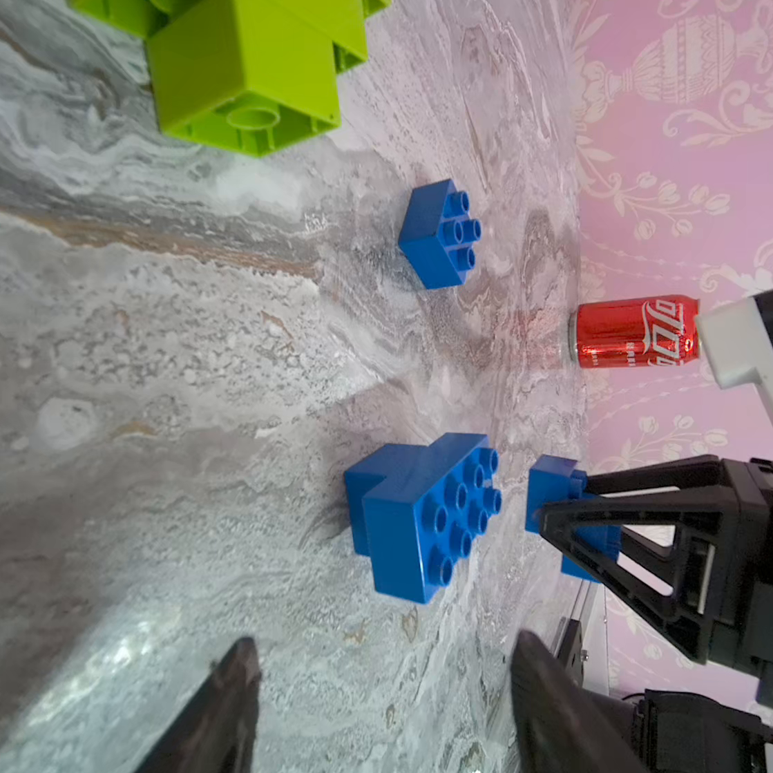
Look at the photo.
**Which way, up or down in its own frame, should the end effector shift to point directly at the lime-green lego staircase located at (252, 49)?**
up

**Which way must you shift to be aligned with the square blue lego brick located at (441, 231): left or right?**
right

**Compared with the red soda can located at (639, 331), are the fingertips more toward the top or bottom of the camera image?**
Bottom.

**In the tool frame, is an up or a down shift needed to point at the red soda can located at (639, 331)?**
down

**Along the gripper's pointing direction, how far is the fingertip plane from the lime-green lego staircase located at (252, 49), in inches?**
2.1

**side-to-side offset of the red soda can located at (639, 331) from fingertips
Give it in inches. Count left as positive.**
-9.6

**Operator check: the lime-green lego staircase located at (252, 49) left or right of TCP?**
left

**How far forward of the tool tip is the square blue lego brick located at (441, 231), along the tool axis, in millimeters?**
143

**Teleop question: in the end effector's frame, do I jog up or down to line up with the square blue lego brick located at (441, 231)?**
up

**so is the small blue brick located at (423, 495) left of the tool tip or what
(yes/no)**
No.

